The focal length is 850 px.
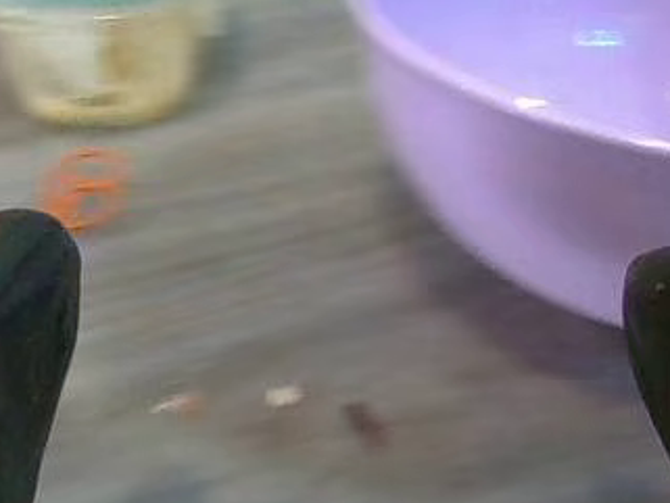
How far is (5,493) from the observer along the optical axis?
0.079 metres

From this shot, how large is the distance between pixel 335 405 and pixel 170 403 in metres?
0.031

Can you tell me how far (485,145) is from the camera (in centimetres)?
13.1

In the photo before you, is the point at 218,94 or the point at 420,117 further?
the point at 218,94

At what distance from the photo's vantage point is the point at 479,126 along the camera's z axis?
129 millimetres

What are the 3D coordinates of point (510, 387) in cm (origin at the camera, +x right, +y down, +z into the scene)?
(3.3, 2.5, 16.2)

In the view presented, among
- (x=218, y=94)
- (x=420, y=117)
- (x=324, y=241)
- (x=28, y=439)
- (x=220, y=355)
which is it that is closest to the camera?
(x=28, y=439)

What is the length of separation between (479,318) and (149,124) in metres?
0.118

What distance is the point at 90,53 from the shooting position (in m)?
0.219

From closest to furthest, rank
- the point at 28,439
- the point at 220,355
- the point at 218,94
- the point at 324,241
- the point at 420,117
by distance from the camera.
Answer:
1. the point at 28,439
2. the point at 420,117
3. the point at 220,355
4. the point at 324,241
5. the point at 218,94

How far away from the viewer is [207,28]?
0.247m

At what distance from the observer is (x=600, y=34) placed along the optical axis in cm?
21.3

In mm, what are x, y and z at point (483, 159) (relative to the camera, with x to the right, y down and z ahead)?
(23, -15, 135)

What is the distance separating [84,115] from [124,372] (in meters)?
0.098

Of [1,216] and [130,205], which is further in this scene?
[130,205]

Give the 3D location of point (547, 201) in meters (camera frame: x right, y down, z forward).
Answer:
(0.032, -0.008, 0.130)

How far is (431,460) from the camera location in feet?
0.486

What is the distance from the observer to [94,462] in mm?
146

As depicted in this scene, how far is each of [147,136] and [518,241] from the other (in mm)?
129

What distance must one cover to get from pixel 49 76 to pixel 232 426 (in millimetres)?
123

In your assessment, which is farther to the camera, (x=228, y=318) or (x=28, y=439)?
(x=228, y=318)

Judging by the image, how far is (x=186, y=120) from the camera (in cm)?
24.4

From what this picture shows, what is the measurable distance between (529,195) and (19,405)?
8.2 centimetres
